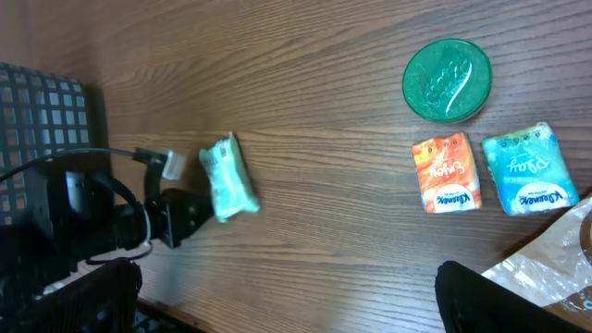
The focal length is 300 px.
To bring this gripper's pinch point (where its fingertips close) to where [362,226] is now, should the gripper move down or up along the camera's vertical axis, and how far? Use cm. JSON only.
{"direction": "down", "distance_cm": 4.1}

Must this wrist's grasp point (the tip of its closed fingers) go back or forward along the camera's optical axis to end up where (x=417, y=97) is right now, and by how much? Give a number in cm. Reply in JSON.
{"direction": "forward", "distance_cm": 15.5}

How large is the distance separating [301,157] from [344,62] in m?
0.134

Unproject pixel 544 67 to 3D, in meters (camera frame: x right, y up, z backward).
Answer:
(0.227, 0.088, -0.268)

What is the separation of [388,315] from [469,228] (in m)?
0.147

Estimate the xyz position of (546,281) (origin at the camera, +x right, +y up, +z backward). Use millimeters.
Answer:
(210, -97, -247)

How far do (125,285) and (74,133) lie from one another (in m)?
0.636

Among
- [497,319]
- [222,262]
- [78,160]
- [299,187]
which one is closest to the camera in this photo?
[497,319]

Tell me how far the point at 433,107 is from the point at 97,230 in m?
0.379

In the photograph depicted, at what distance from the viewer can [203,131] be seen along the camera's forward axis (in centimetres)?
50.2

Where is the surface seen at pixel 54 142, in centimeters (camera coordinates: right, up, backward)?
(-44.6, 4.1, -55.4)

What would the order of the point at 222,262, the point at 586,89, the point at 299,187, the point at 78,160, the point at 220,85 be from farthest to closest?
1. the point at 222,262
2. the point at 220,85
3. the point at 299,187
4. the point at 78,160
5. the point at 586,89

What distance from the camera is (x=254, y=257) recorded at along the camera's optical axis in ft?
1.542

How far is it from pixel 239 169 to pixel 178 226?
0.113 metres

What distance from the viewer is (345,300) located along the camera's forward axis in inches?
15.57

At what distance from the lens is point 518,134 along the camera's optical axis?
0.260 meters

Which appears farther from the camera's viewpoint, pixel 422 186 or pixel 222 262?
pixel 222 262

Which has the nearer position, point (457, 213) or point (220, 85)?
point (457, 213)

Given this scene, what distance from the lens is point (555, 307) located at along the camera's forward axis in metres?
0.257

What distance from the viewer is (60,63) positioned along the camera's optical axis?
2.435ft

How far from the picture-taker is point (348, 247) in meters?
0.386

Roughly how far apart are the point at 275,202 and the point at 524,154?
0.298 m

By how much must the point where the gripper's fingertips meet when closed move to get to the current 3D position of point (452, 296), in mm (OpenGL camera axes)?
(46, -3, 10)

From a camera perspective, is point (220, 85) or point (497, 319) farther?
point (220, 85)

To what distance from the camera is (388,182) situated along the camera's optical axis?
1.153 ft

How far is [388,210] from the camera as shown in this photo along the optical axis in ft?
1.161

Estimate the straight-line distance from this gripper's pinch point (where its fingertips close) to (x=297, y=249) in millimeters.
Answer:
343
